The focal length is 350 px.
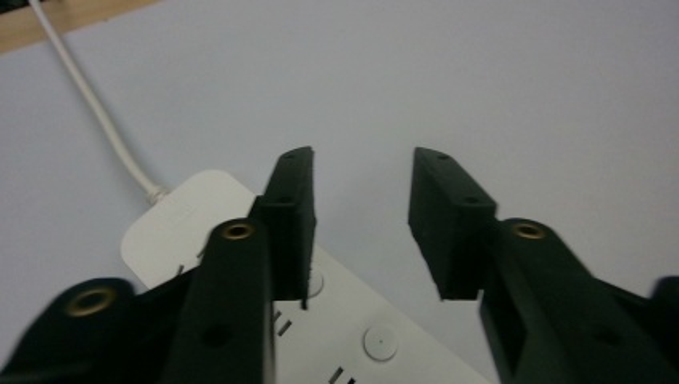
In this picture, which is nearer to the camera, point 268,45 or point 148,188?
point 148,188

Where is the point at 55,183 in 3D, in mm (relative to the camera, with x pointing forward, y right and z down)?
(223, -184, -6)

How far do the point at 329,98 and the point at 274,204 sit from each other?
19.9 cm

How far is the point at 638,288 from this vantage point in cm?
19.3

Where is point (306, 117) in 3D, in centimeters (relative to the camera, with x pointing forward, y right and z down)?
(25.5, -2.4, -5.5)

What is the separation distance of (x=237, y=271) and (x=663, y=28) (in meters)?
0.43

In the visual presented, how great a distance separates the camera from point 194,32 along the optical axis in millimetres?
301

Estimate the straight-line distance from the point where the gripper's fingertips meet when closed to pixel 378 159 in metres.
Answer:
0.13

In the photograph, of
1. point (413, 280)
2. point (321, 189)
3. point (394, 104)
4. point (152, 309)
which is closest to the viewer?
point (152, 309)

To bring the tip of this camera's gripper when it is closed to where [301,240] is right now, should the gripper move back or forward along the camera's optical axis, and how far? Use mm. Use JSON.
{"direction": "back", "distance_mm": 26}

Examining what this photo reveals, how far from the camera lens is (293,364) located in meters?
0.14

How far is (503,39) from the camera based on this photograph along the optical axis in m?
0.30

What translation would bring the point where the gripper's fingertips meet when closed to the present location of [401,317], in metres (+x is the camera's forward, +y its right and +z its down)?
(0.041, 0.017, 0.053)

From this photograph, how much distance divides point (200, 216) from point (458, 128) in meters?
0.18

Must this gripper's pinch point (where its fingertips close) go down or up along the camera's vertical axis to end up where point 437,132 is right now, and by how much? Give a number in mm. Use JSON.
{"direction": "up", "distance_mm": 45}

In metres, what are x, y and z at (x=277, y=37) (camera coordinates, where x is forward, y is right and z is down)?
(0.300, -0.054, -0.134)

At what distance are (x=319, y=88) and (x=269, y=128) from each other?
5.4 cm

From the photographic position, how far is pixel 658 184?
0.748 feet

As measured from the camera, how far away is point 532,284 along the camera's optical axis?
62mm

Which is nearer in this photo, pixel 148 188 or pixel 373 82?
pixel 148 188

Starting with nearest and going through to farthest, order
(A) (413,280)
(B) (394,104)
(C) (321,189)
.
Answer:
(A) (413,280) → (C) (321,189) → (B) (394,104)

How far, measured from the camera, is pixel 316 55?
0.29 meters

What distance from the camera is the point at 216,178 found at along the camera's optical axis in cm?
18.8

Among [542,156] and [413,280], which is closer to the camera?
[413,280]

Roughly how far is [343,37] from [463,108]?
4.81 inches

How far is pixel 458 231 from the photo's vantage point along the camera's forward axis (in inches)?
3.22

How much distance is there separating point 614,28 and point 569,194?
20.3cm
